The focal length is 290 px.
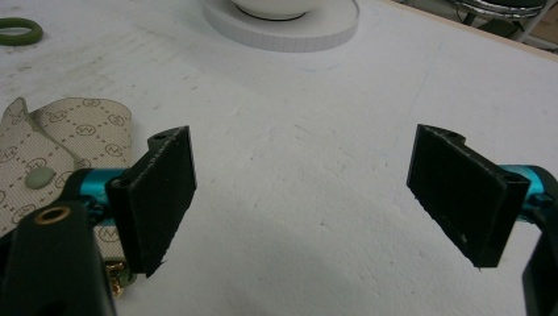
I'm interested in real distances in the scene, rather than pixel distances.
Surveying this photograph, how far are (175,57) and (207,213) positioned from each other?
15.2 cm

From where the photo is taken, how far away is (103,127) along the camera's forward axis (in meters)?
0.15

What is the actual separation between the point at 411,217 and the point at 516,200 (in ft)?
0.31

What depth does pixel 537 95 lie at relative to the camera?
25.7 cm

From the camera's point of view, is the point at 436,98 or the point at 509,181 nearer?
the point at 509,181

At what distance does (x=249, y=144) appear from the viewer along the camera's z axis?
185mm

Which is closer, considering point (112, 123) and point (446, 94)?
point (112, 123)

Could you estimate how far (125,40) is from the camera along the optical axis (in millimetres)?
249

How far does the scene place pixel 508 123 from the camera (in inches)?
8.93

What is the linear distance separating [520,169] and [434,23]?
32.7 cm

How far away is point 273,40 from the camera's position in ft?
0.84

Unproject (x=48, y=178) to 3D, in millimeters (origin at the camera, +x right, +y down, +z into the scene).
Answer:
(-95, 9, 117)

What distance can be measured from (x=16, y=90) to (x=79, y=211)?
199 millimetres

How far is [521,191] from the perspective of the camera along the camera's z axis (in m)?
0.07

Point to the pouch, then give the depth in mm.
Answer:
[62, 141], 137 mm

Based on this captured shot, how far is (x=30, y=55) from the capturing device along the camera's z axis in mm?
222

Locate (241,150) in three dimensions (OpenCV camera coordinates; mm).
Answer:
(-23, -4, 180)

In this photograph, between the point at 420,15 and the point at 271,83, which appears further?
the point at 420,15
